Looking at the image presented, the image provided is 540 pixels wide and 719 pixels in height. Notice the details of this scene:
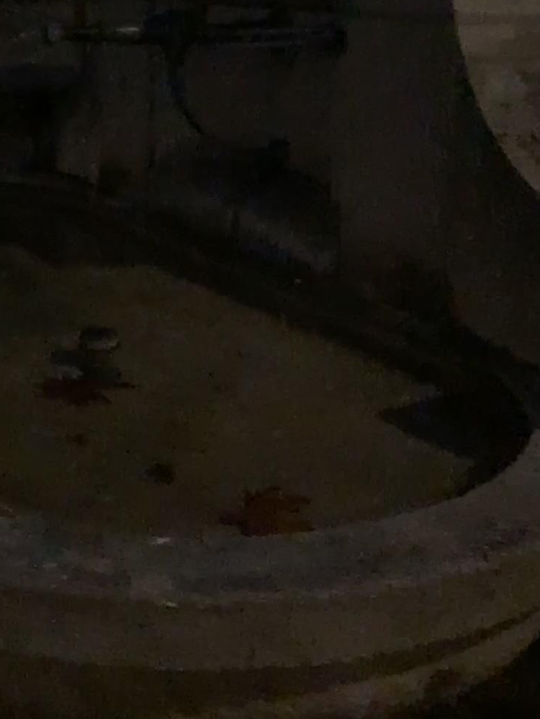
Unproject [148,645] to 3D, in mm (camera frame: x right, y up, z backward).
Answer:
(-131, -309, -1293)

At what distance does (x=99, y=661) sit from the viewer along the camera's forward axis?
1.32 metres

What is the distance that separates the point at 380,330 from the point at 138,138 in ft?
4.16

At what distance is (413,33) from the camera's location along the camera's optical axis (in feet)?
6.88

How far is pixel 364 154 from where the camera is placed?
2.31 meters

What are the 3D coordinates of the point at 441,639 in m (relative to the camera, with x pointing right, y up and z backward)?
(0.21, -0.34, -1.45)

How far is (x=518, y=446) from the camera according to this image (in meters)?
2.00

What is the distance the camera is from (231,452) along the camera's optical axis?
308 cm

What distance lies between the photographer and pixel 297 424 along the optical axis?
9.03ft

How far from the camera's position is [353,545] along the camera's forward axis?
4.63 feet

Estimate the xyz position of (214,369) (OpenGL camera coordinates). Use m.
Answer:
(-0.15, -0.03, -3.12)

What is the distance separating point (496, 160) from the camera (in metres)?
1.99

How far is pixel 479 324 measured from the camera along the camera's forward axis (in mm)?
2080
